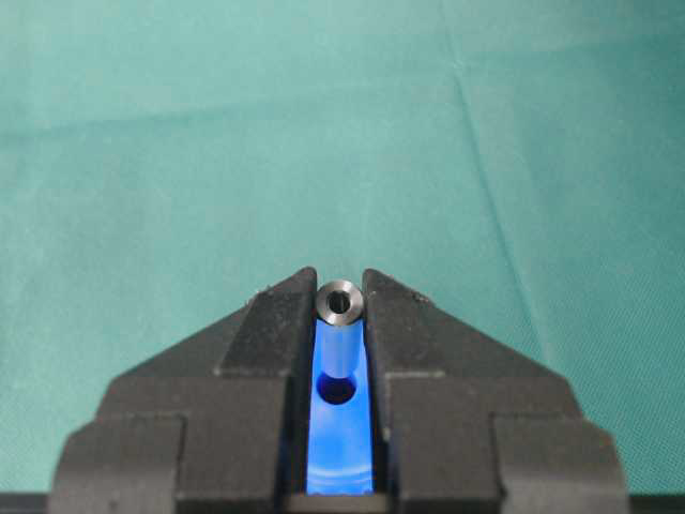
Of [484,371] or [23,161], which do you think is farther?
[23,161]

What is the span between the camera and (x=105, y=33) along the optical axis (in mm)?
362

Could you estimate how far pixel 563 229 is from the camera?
1.004 ft

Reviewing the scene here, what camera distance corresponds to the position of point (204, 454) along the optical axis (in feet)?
0.260

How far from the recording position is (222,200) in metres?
0.316

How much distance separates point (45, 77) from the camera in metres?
0.350

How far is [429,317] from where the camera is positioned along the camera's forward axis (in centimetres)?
11.9

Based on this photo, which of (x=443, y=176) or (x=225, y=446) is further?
(x=443, y=176)

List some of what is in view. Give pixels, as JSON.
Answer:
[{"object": "gear", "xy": [340, 429]}]

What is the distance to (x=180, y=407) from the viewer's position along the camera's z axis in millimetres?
87

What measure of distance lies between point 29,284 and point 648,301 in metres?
0.262

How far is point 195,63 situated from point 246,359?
28.2cm

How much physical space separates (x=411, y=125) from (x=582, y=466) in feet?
0.885

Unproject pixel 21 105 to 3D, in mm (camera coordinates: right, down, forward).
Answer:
(-156, -80, 342)

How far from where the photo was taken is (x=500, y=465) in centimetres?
7.8

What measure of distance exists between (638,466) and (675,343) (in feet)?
0.178

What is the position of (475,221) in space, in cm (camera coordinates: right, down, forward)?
(6.1, -2.0, 30.9)

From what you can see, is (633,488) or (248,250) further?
(248,250)
